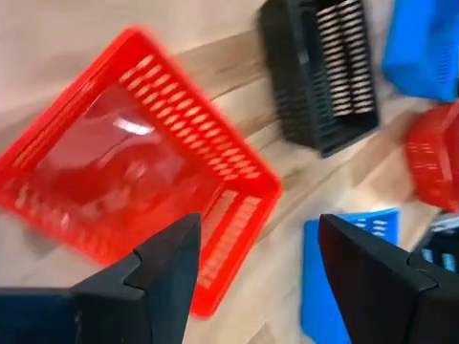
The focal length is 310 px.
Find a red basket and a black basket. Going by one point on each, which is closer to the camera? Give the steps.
Red basket: pixel (438, 149), depth ≈ 45.2 cm
Black basket: pixel (315, 36), depth ≈ 34.3 cm
Comparison: 34.3 < 45.2
Closer: black basket
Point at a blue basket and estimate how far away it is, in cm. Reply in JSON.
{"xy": [323, 325], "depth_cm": 32.7}
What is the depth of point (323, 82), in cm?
35.6
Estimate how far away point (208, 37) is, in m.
0.265
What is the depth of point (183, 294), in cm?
8.1
